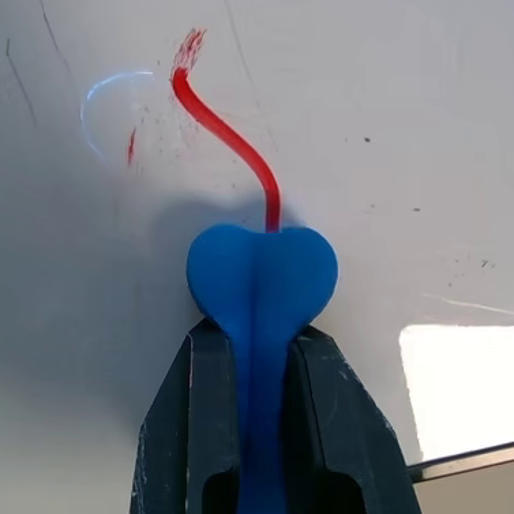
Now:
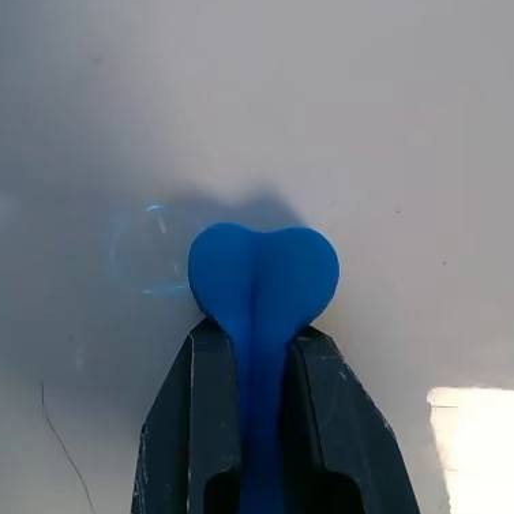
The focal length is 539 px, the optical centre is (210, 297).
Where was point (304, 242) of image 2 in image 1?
moved
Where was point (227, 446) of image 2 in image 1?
on the gripper
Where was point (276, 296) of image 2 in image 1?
moved
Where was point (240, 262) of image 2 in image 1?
moved
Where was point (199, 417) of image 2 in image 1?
on the gripper
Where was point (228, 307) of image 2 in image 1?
moved
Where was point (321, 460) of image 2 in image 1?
on the gripper
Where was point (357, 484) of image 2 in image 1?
on the gripper
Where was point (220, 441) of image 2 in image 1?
on the gripper
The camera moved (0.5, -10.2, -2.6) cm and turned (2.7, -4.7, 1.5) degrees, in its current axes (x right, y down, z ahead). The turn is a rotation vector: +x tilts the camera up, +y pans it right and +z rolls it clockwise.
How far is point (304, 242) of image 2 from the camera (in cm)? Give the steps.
Same point in image 1: it moved, so can't triangulate
Depth by eye ~ 11.0 cm
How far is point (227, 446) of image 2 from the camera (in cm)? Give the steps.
Same point in image 1: it moves with the camera, so can't triangulate
Depth by eye ~ 8.0 cm
